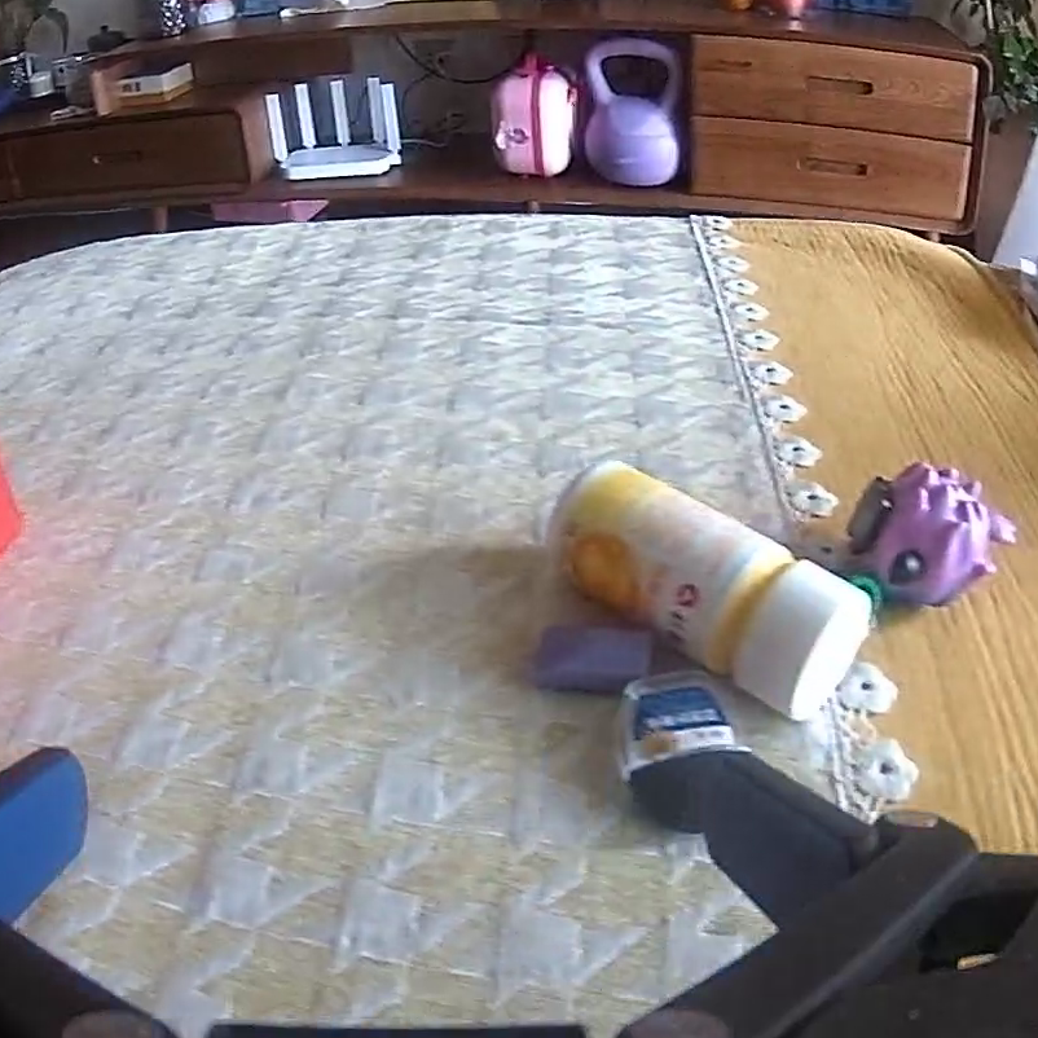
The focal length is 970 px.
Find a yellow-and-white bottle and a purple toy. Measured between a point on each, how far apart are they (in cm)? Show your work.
Yellow-and-white bottle: pixel (755, 612), depth ≈ 27.2 cm
Purple toy: pixel (920, 536), depth ≈ 29.5 cm
Gap in the image plane ≈ 7.5 cm
Depth gap = 29.5 − 27.2 = 2.3 cm
Distance = √(gap in the image plane² + depth gap²) = √(7.5² + 2.3²) = 7.8 cm
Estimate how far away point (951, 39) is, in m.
1.33
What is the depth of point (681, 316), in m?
0.51
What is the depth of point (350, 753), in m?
0.30
